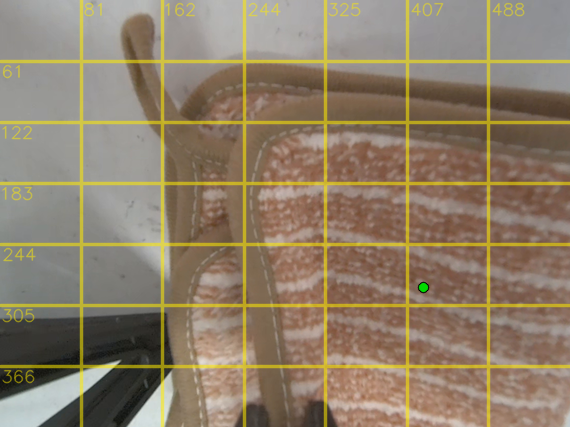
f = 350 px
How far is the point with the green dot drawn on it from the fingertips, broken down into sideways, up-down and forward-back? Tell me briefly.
The move is 3.4 centimeters to the right, 3.2 centimeters up and 1.3 centimeters forward.
